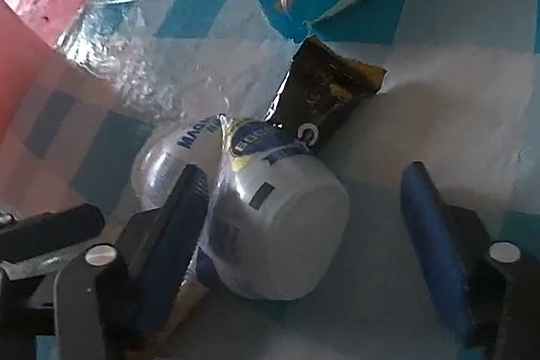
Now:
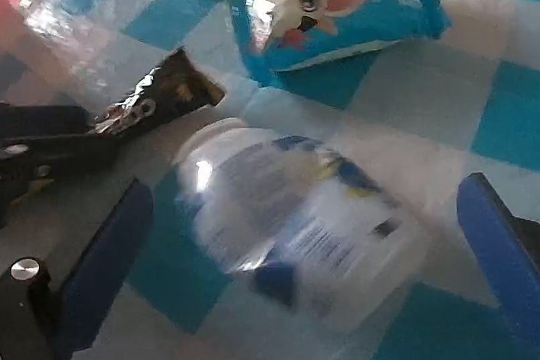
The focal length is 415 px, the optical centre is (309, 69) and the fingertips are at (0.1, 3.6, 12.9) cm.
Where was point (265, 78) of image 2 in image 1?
[301, 33]
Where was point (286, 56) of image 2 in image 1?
[315, 4]
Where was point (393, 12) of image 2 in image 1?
out of view
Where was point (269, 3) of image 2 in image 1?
out of view
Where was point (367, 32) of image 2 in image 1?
out of view
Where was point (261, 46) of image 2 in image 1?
[285, 1]
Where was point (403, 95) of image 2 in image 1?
[449, 11]
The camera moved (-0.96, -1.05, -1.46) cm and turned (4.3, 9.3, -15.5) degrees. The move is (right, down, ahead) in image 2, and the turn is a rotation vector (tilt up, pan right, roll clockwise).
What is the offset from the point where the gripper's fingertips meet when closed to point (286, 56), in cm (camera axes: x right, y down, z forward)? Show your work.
Same point in image 1: (315, 4)
Lens distortion: small
Corrected for the turn = (315, 4) rotated by (-4.3, -9.3, 15.5) degrees = (261, 30)
Parallax in y = 30 - 56 = -26 px
Pixels from centre = 30 - 69 = -39 px
Depth = (focal length · move down - pixels from centre · move ahead) / parallax = (415 · (-1.05) - (-39) · (-1.46)) / (-26) = (-435.75 - 56.94) / (-26) = -492.69 / (-26) = 18.9 cm
Right of the camera = (x - centre x) · depth / focal length = (286 - 309) · 18.9 / 415 = -1.0 cm
Down from the camera = (y - centre y) · depth / focal length = (56 - 69) · 18.9 / 415 = -0.6 cm
From the fingertips = (right, down, depth) - fingertips = (-1.0, -0.6, 18.9) - (0.1, 3.6, 12.9) = (-1.1, -4.2, 6.0) cm
Between the fingers? no
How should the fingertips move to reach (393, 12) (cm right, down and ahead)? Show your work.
Same point in image 1: out of view, so can't triangulate
Depth ≈ 18.1 cm
Right of the camera = (x - centre x) · depth / focal length = (393 - 309) · 18.1 / 415 = 3.7 cm
Down from the camera = (y - centre y) · depth / focal length = (12 - 69) · 18.1 / 415 = -2.5 cm
From the fingertips = (right, down, depth) - fingertips = (3.7, -2.5, 18.1) - (0.1, 3.6, 12.9) = (3.6, -6.1, 5.2) cm
Between the fingers? no
